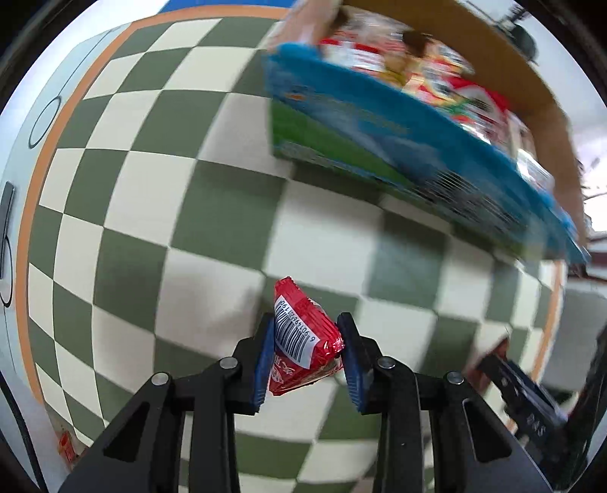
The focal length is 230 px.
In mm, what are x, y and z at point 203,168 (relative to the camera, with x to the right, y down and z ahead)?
(-82, -73, 165)

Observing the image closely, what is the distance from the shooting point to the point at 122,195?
15.4 centimetres

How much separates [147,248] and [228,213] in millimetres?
76

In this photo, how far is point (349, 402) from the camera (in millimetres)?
179

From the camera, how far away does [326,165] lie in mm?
165

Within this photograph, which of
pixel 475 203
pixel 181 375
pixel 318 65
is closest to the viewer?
pixel 318 65

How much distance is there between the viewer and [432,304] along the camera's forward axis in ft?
0.625

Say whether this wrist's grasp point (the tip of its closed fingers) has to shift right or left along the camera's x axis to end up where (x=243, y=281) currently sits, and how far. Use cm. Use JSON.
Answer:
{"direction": "left", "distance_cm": 4.6}

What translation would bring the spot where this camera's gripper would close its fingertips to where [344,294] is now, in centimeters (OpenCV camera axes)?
(3.0, -0.7, 4.9)

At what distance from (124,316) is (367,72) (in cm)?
30.6

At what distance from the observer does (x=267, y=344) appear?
0.306 feet

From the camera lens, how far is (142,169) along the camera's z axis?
157 millimetres

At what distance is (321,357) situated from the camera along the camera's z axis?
94 mm

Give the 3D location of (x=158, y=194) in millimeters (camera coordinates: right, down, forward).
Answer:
(-122, -53, 160)

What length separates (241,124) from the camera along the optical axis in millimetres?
169

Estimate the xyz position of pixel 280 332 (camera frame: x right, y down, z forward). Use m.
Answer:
(-0.012, 0.037, 0.111)

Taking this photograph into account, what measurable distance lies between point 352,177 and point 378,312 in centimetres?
11.2

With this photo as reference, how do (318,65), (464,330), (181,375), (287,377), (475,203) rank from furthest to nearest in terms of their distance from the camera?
(464,330) → (181,375) → (475,203) → (287,377) → (318,65)

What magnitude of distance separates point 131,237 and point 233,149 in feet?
0.376

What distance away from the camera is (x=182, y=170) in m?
0.163

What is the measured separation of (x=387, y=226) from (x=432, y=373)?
158 millimetres

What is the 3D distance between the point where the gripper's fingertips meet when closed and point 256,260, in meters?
0.063

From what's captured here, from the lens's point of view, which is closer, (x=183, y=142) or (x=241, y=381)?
(x=241, y=381)

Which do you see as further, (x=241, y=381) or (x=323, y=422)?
(x=323, y=422)

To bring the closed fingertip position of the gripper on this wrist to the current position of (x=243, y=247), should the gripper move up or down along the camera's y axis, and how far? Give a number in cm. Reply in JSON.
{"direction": "up", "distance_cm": 4.3}

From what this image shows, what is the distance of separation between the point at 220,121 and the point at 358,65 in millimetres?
134

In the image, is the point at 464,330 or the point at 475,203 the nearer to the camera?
the point at 475,203
